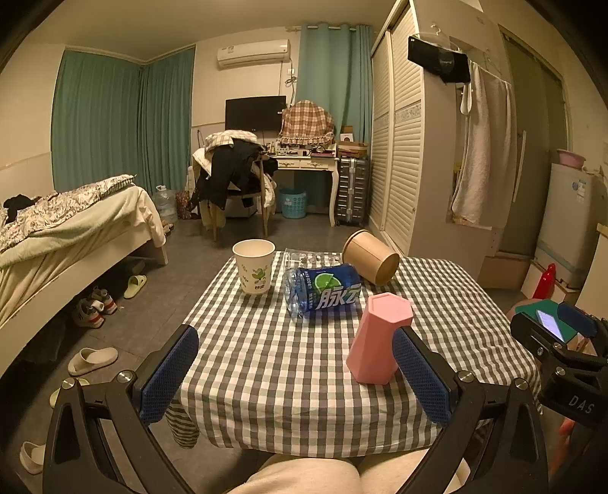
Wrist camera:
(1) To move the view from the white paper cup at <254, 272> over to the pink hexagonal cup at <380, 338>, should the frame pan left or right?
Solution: Right.
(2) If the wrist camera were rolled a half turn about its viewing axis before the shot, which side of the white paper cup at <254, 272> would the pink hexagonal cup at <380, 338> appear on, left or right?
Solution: Left.
